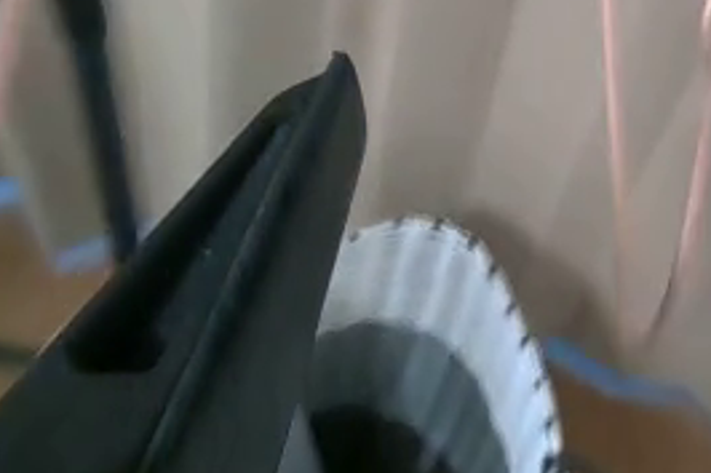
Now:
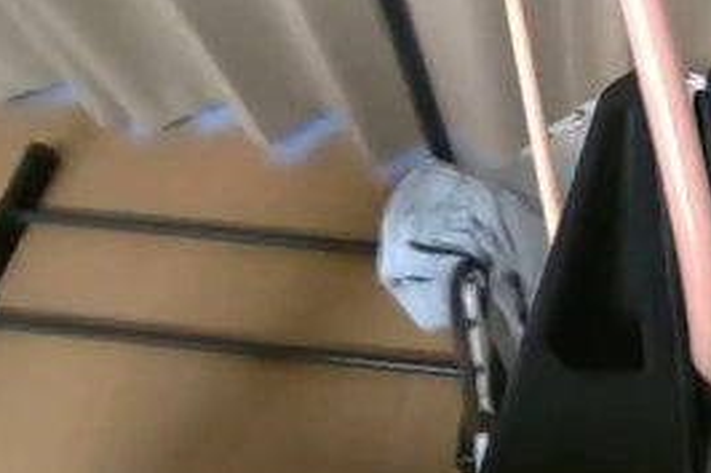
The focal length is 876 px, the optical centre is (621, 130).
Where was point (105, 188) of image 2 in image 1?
out of view
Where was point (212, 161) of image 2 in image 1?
out of view
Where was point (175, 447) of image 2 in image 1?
out of view
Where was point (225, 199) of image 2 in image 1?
out of view
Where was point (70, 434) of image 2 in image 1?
out of view
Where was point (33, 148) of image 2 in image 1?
out of view
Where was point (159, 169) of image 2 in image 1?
out of view
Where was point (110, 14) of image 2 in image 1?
out of view
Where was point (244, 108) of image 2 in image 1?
out of view
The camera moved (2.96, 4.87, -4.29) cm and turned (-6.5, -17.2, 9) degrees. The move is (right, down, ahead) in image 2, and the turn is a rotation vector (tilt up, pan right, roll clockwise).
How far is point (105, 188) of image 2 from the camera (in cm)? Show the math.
Match in image 1: out of view, so can't triangulate
Depth ≈ 119.5 cm
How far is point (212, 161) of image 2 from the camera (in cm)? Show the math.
Match in image 1: out of view, so can't triangulate
Depth ≈ 121.5 cm
